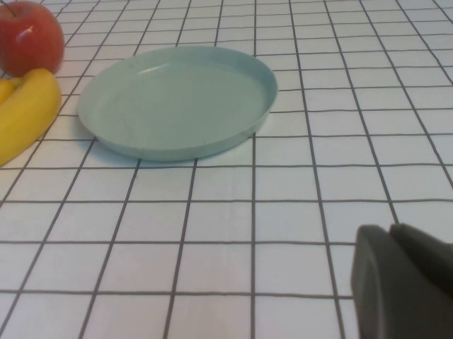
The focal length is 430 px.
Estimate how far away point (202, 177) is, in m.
0.338
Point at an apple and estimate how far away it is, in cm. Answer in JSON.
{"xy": [32, 40], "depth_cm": 42.3}
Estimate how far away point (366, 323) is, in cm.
6.5
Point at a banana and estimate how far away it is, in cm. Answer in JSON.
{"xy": [29, 111], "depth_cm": 37.0}
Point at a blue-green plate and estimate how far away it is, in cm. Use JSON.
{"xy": [173, 104], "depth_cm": 41.7}
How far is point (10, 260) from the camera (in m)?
0.285
